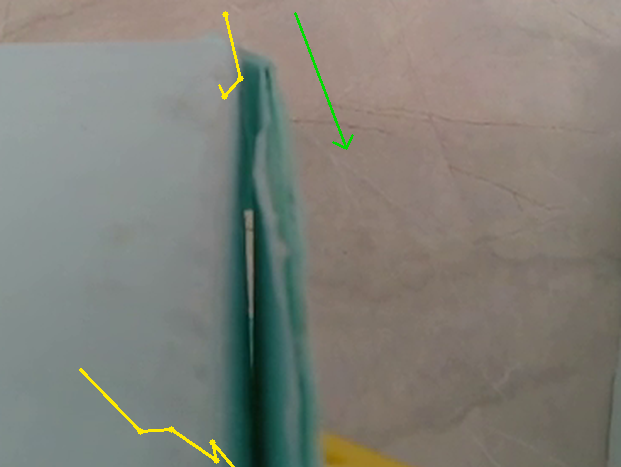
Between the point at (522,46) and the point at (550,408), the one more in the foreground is the point at (550,408).
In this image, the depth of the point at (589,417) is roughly 15.1 cm.
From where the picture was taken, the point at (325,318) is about 16.5 cm away.
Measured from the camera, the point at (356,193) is 18.1 cm away.
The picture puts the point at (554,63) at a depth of 19.5 cm.
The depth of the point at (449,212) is 17.6 cm.
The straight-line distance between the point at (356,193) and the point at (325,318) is 3.6 cm.
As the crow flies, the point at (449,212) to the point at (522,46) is 6.0 cm.
